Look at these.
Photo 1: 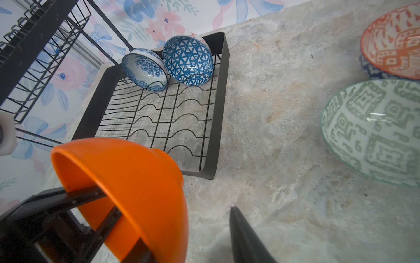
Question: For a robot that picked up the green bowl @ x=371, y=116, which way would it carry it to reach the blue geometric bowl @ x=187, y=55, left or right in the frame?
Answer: left

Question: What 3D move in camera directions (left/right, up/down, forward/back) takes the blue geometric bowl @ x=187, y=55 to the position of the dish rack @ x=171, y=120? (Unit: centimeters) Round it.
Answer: 4 to the left; 15 down; 2 back

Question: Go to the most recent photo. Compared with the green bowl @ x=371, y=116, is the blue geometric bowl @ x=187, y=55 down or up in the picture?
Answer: up

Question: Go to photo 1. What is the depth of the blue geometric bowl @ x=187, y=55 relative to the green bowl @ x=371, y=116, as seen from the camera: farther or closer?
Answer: farther

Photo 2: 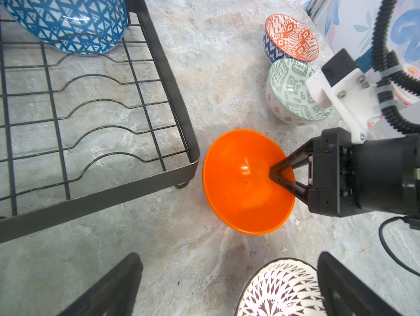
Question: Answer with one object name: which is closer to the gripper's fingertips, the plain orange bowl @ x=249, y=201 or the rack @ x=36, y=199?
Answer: plain orange bowl

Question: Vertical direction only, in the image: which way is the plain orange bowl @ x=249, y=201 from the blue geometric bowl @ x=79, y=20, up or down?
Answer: down

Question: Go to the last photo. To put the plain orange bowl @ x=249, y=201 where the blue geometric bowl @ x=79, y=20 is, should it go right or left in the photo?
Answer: left

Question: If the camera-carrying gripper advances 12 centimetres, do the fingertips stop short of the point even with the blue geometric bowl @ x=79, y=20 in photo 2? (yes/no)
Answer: yes

